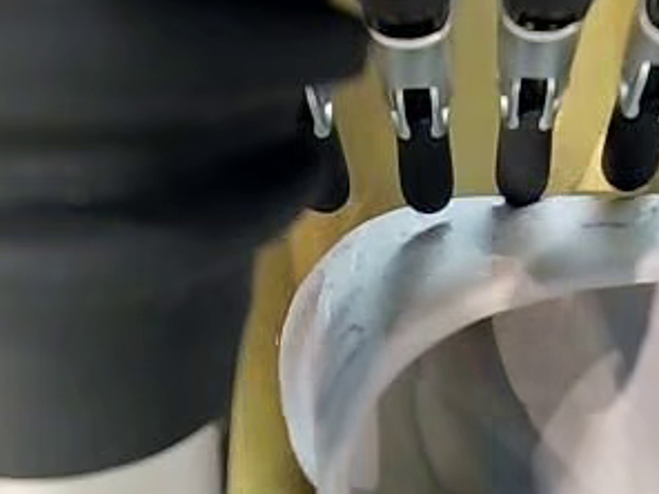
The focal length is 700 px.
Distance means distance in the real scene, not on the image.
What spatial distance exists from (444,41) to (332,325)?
0.053 meters

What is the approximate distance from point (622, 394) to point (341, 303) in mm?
58

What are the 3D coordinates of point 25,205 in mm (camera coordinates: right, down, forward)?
(-22, -3, 54)

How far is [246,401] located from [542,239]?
0.120 metres

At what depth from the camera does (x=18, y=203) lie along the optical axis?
0.176ft

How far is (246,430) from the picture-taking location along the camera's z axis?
8.55 inches

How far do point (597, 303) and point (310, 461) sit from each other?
6.3cm

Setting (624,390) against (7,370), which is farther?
(624,390)

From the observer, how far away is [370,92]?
0.661 ft

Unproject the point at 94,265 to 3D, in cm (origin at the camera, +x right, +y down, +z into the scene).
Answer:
(-1.7, 0.2, 5.5)

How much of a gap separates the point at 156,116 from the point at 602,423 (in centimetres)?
11.5

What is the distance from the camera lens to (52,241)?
5.4 cm

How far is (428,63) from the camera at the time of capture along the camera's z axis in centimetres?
12.2

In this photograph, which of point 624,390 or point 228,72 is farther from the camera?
point 624,390

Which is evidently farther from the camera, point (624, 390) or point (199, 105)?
point (624, 390)

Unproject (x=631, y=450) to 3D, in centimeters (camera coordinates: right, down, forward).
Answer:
(5.9, 4.0, 13.0)

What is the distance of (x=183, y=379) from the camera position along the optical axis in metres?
0.062

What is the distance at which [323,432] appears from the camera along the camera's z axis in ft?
0.372

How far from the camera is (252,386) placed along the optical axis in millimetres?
216

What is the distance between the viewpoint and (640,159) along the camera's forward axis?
0.146m

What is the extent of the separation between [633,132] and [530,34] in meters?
0.034
